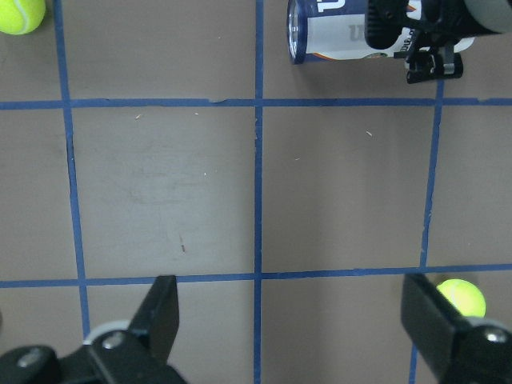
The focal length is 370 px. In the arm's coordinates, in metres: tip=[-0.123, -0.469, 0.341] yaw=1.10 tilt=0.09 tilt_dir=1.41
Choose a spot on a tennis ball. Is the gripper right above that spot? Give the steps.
Tennis ball: pixel (462, 294)
Where the gripper would land: (254, 174)
Gap right in the image: about 0.274 m
Gap up in the image: about -0.164 m
Image right, in the arm's axes = (cos(yaw), sin(yaw)) = (cos(1.10), sin(1.10)) = (0.454, 0.891)
Image up, in the arm's axes = (-sin(yaw), cos(yaw)) = (-0.891, 0.454)
Move = gap right * image right + gap up * image up = 0.274 * (0.454, 0.891) + (-0.164) * (-0.891, 0.454) = (0.271, 0.170) m
Target = tip + move = (-0.123, -0.469) + (0.271, 0.170) = (0.148, -0.299) m
Distance to move = sqrt(0.271^2 + 0.170^2) = 0.320 m
Lined up (within 0.02 m)? 0.320 >= 0.02, so no
